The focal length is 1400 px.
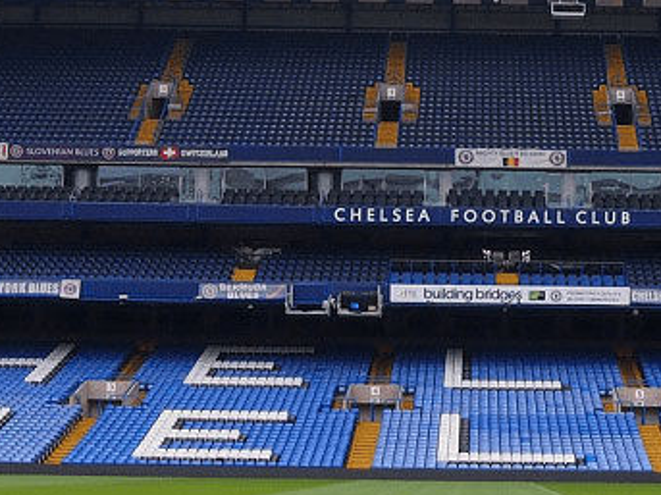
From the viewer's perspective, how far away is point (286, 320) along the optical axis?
51.2 m

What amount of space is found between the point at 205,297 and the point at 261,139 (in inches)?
264

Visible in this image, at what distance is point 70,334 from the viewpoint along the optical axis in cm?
5172

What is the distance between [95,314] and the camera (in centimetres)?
5167

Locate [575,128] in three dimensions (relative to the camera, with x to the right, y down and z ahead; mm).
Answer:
(9051, -4411, 51051)

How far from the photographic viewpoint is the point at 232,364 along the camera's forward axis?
48.7 meters

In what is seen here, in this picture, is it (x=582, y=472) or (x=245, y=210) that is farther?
(x=245, y=210)

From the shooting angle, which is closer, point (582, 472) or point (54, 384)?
point (582, 472)

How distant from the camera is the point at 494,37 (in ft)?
187

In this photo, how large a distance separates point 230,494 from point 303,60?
3220 cm

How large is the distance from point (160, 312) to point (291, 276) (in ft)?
16.4

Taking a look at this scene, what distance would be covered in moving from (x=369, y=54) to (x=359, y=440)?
19.5m

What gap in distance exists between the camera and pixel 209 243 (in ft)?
172

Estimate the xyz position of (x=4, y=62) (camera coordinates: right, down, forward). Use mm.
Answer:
(-12579, -7259, 56649)

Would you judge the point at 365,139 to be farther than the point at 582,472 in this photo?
Yes

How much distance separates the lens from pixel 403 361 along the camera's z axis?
160ft

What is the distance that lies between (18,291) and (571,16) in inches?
846

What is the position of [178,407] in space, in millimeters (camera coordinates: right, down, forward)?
(-4655, 4987, 44829)

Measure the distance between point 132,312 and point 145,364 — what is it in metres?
3.15

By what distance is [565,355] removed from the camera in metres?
48.8

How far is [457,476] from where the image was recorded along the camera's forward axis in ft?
126
